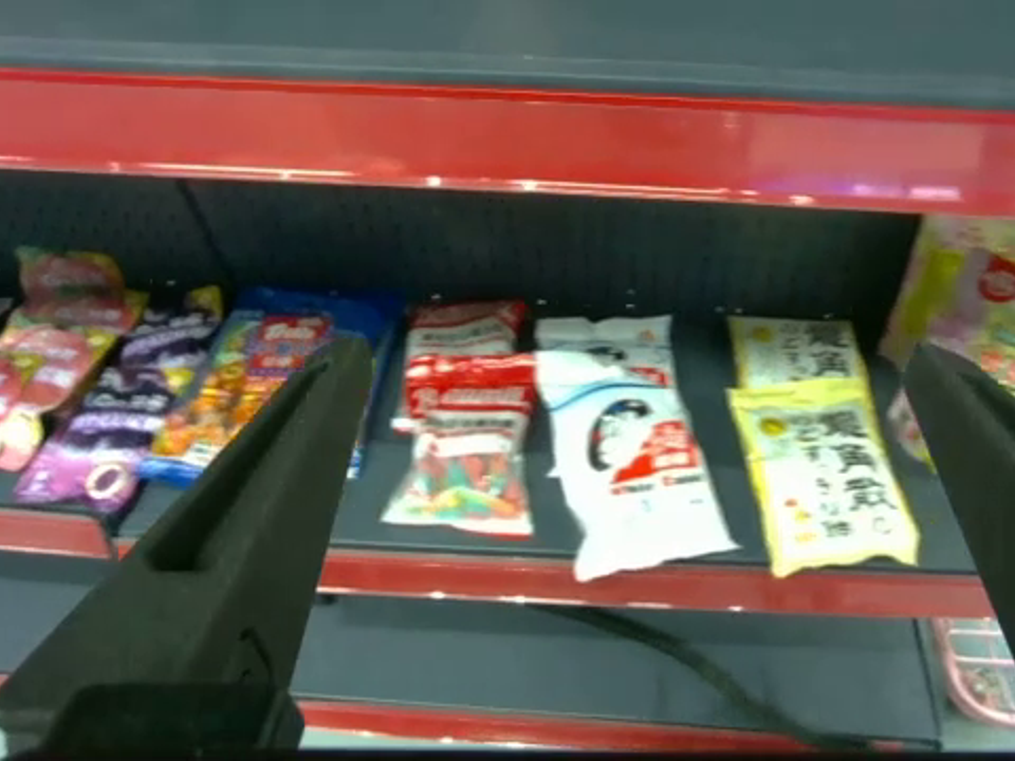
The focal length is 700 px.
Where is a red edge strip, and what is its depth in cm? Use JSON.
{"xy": [692, 149], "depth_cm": 27.3}
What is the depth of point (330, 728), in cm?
86.3
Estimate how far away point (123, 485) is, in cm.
59.4
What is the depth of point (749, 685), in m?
0.86
